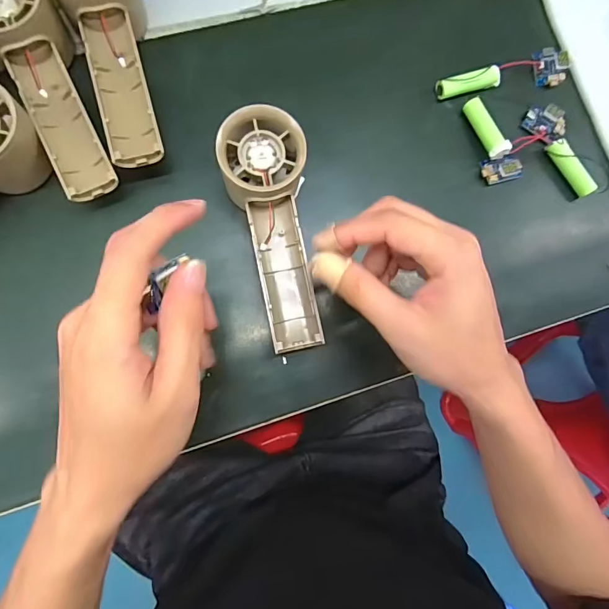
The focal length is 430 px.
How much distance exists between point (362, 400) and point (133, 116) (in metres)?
0.379

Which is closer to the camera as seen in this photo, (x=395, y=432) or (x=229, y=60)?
(x=229, y=60)

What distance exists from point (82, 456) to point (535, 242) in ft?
1.223

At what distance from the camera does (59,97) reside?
29.5 centimetres

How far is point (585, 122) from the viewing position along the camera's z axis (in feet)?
1.174

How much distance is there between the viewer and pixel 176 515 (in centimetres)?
46.9

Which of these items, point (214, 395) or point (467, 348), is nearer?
point (467, 348)

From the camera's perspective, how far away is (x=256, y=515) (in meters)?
0.412

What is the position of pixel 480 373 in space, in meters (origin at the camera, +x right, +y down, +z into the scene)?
(0.093, 0.037, 0.226)

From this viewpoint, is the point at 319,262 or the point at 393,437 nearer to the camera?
the point at 319,262

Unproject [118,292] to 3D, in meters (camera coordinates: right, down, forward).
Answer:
(-0.076, -0.005, 0.175)

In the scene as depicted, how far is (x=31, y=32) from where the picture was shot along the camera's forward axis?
0.275 m

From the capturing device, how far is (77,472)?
19.3cm

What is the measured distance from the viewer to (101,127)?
0.938 ft

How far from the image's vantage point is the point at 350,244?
0.224m

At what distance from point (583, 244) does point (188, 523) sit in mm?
473

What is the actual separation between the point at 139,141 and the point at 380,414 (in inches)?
15.54

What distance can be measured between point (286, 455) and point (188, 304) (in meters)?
0.334

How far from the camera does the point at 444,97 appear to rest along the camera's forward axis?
0.340m

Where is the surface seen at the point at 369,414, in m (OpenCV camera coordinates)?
(0.079, 0.134, 0.518)

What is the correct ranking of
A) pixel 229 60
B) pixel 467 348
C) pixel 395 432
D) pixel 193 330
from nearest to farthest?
1. pixel 193 330
2. pixel 467 348
3. pixel 229 60
4. pixel 395 432

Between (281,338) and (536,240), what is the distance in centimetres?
24.7

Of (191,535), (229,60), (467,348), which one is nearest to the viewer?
(467,348)
